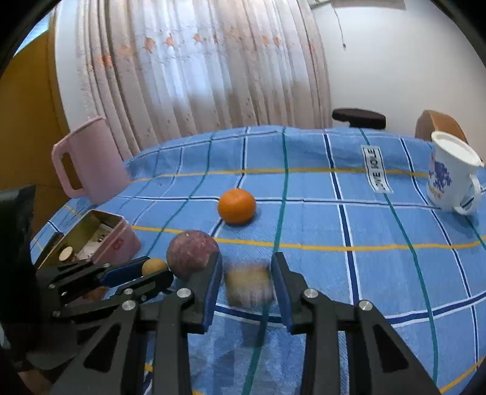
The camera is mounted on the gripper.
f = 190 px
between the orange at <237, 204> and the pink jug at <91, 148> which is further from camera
The pink jug
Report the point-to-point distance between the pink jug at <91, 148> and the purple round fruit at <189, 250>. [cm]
Approx. 41.2 centimeters
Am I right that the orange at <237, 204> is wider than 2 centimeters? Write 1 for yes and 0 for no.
1
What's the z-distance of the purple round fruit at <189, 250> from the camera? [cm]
Approx. 14.6 centimeters
